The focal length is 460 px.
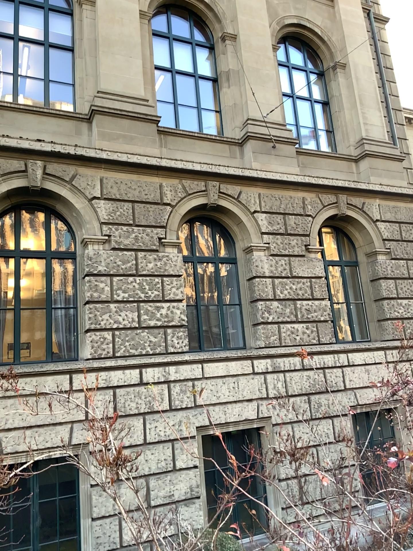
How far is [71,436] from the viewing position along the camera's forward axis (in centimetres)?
193

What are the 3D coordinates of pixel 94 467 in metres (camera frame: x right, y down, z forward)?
(-0.40, 0.72, 1.65)

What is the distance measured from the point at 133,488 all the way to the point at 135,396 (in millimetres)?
381

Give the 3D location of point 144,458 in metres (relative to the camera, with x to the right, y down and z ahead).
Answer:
(-0.27, 0.82, 1.99)

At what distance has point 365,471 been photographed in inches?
94.4

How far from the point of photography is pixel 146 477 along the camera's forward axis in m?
1.98

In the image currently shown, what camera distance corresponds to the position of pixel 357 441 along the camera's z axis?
261 cm

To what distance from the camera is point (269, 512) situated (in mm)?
1876

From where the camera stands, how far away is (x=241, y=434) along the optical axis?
2951 mm

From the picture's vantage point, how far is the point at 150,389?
208 cm

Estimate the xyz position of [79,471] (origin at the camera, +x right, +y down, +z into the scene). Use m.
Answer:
(-0.52, 0.84, 1.90)

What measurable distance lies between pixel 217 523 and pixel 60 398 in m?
0.86

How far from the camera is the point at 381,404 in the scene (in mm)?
2867

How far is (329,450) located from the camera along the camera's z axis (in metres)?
2.55
